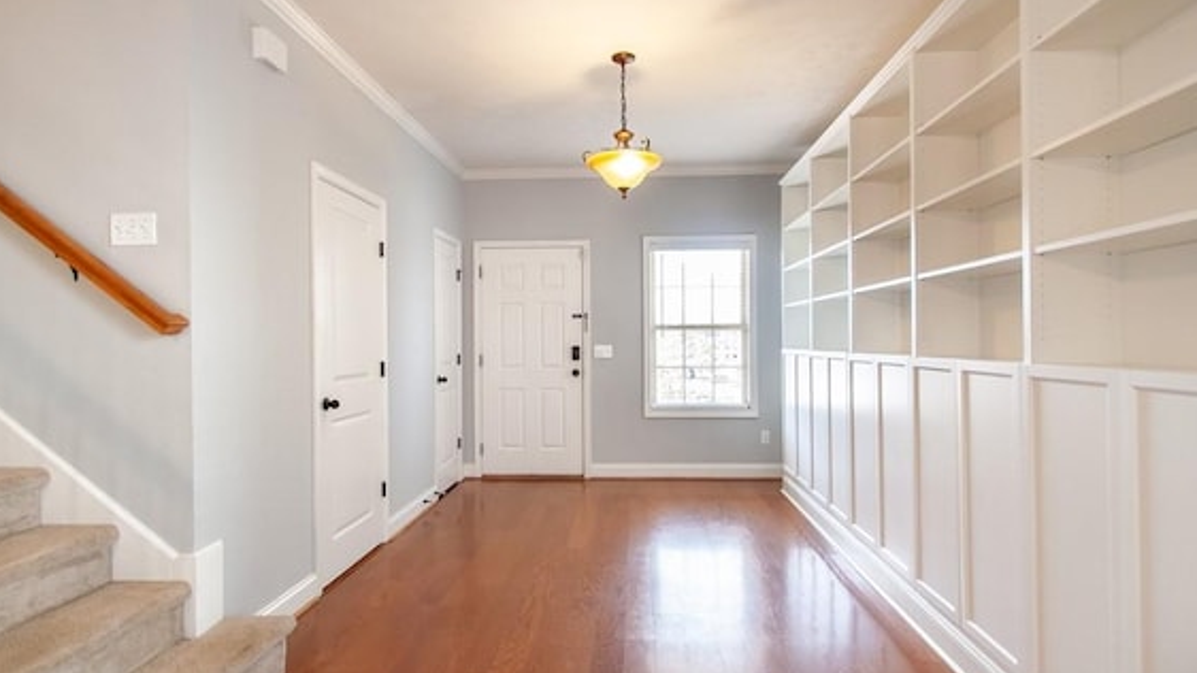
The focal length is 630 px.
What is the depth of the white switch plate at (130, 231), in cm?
219.7
